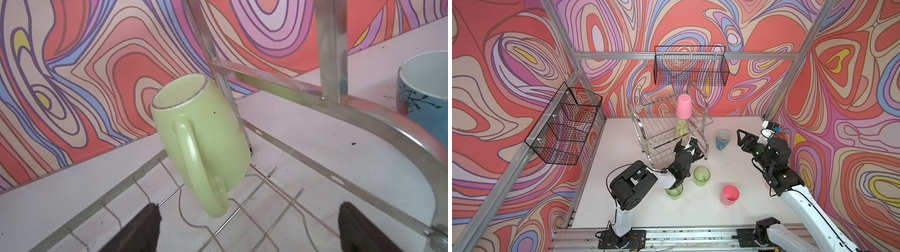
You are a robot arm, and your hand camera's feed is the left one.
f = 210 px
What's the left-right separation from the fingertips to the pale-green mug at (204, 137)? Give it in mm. left: 38mm
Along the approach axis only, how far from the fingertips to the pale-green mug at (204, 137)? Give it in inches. 3.5in
